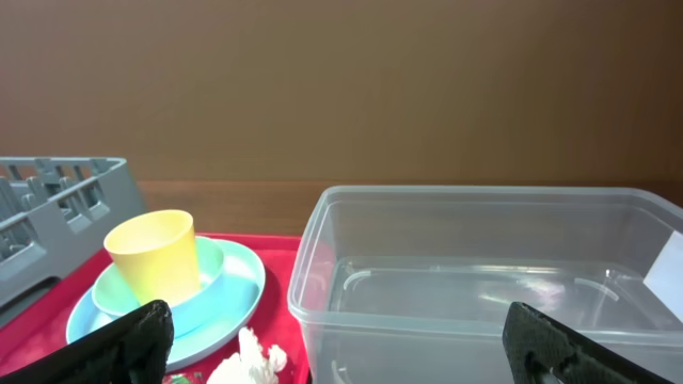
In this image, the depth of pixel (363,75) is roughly 54.3 centimetres.
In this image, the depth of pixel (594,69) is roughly 49.8 centimetres.
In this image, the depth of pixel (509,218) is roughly 35.2 centimetres.
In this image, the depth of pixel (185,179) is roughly 67.0 centimetres.
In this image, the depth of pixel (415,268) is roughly 38.7 centimetres.
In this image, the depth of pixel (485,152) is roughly 57.3 centimetres.
